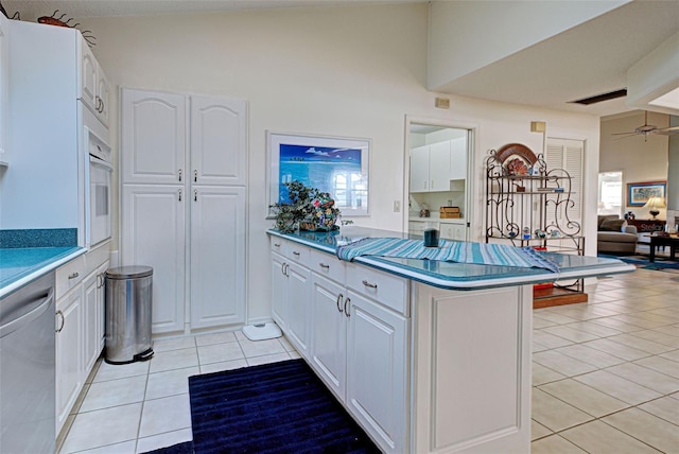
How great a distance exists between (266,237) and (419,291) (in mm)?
2405

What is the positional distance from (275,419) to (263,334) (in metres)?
1.32

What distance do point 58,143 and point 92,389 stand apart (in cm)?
146

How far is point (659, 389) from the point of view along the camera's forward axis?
242 cm

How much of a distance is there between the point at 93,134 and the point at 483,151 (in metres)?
3.97

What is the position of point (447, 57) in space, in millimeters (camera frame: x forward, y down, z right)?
(4020, -1740, 1107)

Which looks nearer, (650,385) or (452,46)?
(650,385)

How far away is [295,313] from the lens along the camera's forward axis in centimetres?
284

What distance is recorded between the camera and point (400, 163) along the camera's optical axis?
13.8ft

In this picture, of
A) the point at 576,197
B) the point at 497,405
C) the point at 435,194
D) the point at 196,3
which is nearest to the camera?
the point at 497,405

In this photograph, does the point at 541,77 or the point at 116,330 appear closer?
the point at 116,330

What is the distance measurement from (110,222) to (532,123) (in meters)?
4.79

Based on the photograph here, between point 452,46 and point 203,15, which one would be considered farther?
point 452,46

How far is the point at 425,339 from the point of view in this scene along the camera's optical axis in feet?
4.78

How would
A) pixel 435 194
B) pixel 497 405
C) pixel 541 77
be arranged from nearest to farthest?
pixel 497 405, pixel 541 77, pixel 435 194

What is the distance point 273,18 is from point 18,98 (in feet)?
7.35

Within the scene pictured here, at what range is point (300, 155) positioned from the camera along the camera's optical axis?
3.73 meters

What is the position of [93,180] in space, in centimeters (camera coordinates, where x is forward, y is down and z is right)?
(243, -29, -153)

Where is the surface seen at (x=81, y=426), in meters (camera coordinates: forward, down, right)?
(1.98, 1.01, -1.31)

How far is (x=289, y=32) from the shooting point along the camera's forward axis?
3650mm

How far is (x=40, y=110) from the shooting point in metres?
2.09

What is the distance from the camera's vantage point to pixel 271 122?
11.8ft

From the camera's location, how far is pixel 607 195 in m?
10.8
